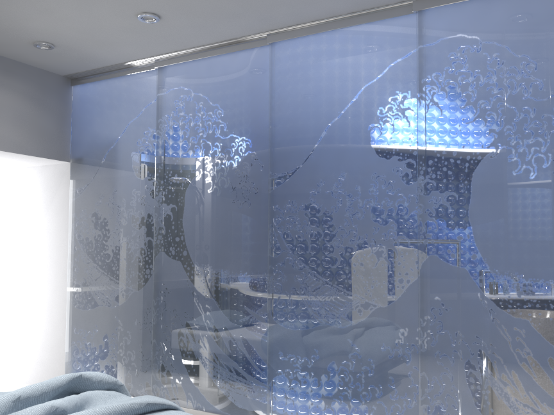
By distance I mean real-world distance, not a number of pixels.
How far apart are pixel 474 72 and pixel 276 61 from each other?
1.36 metres

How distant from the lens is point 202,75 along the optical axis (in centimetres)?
430

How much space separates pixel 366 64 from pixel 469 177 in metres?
0.98

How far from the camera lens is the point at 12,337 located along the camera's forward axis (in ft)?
17.6

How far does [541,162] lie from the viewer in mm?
2988

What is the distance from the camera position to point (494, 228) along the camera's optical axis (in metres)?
3.09

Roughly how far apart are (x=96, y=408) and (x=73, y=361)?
251cm

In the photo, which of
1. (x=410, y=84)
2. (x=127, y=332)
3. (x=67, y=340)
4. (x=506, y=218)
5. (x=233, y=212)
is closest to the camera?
(x=506, y=218)

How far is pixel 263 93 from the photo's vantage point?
400 cm

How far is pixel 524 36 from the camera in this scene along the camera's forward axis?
10.1ft

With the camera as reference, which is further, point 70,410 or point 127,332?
point 127,332

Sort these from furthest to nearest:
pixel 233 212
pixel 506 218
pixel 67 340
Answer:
pixel 67 340 → pixel 233 212 → pixel 506 218

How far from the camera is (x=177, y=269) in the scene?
431 cm

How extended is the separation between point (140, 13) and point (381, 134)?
1.72 metres

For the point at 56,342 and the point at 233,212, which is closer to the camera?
the point at 233,212

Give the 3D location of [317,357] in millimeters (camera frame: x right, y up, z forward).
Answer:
(257, -965, 3627)

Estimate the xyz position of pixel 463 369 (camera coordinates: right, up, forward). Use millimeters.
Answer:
(1037, -905, 3127)

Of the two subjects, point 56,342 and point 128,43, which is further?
point 56,342

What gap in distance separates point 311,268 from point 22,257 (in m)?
3.08

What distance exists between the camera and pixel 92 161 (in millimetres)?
4909

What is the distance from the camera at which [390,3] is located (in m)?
3.47

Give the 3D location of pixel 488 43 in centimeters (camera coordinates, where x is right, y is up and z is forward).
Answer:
(118, 92, 317)

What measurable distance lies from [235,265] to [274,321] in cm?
50
